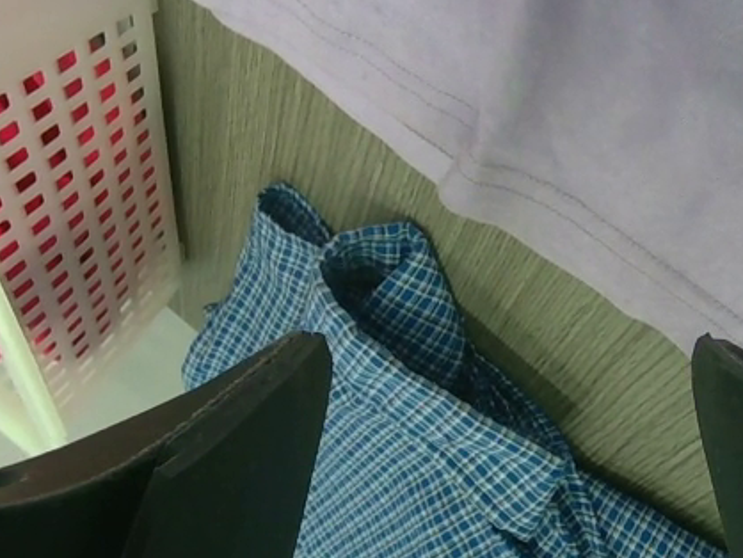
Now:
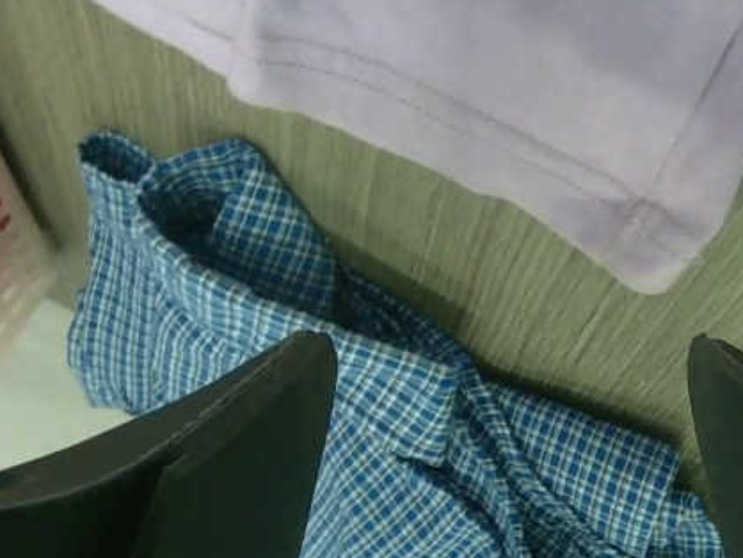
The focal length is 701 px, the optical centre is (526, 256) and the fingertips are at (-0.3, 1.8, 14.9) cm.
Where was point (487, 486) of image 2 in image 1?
out of view
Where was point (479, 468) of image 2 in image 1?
[562, 550]
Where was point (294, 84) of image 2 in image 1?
[495, 202]
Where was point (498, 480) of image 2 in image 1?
out of view
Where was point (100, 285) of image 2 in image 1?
[235, 310]
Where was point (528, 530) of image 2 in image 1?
out of view
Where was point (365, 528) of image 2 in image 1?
out of view
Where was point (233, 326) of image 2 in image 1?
[353, 375]
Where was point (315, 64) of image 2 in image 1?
[519, 189]
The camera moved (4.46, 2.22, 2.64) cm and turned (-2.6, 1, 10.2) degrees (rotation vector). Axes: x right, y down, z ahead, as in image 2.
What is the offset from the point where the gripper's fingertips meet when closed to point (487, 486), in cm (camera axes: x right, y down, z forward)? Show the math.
In image 1: out of view, so can't triangulate
Depth ≈ 24.8 cm
Right of the camera = (x - centre x) × depth / focal length = (487 - 526) × 24.8 / 701 = -1.4 cm
Down from the camera = (y - centre y) × depth / focal length = (486 - 256) × 24.8 / 701 = 8.1 cm
Offset = (right, down, depth) - fingertips = (-1.4, 8.1, 24.8) - (-0.3, 1.8, 14.9) = (-1.1, 6.3, 9.9) cm
Would the fingertips close on that exact spot? no
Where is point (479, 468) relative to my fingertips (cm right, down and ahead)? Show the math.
In image 1: (562, 550)
Lens distortion: small
With the camera's turn undone = (562, 550) rotated by (2.6, -1, -10.2) degrees = (597, 503)
Parallax in x = 597 - 479 = 118 px
Pixels from centre = 597 - 526 = 71 px
Depth = (focal length × move right - pixels from centre × move ahead) / parallax = (701 × 4.46 - 71 × 2.64) / 118 = (3126.46 - 187.44) / 118 = 2939.02 / 118 = 24.9 cm
Right of the camera = (x - centre x) × depth / focal length = (479 - 526) × 24.9 / 701 = -1.7 cm
Down from the camera = (y - centre y) × depth / focal length = (468 - 256) × 24.9 / 701 = 7.5 cm
Offset = (right, down, depth) - fingertips = (-1.7, 7.5, 24.9) - (-0.3, 1.8, 14.9) = (-1.4, 5.7, 10.0) cm
Would the fingertips close on that exact spot? no
